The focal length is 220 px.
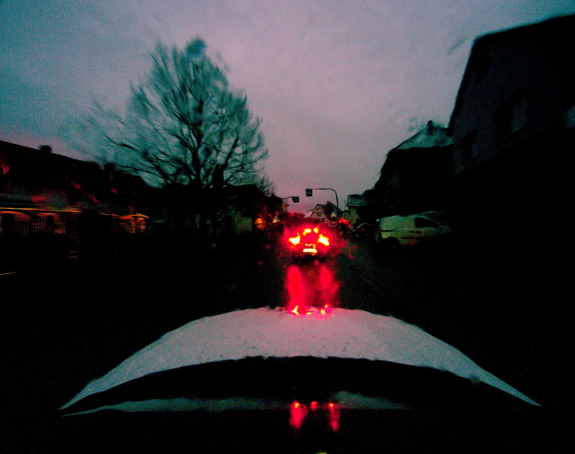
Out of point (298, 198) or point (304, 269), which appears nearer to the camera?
point (304, 269)

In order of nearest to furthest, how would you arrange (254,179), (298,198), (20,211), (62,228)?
(20,211), (62,228), (254,179), (298,198)

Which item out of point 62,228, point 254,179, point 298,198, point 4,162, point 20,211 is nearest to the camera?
point 20,211

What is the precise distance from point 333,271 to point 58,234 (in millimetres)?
9353

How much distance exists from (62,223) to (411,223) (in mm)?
14441

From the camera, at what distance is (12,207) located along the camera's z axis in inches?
264

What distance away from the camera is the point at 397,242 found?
11.2 metres

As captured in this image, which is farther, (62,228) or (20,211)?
(62,228)

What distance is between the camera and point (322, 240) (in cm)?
963

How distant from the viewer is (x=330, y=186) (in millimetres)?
26961

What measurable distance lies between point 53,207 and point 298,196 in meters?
28.9

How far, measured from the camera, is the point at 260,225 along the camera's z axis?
1697 inches

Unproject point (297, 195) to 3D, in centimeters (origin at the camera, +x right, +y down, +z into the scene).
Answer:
(101, -478, 3452)

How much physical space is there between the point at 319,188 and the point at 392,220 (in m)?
16.9

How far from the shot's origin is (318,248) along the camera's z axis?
9468 mm

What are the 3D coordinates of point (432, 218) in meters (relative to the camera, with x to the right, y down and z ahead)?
(7.09, -0.35, 10.84)

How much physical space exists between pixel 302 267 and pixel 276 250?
2778 cm

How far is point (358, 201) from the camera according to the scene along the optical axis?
167 ft

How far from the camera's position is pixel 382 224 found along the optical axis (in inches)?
445

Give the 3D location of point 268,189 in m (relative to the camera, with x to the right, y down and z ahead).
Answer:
(-2.94, -4.48, 27.00)

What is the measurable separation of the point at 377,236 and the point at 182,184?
34.8 feet

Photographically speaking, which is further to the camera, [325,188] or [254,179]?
[325,188]

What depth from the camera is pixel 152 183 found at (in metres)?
11.0
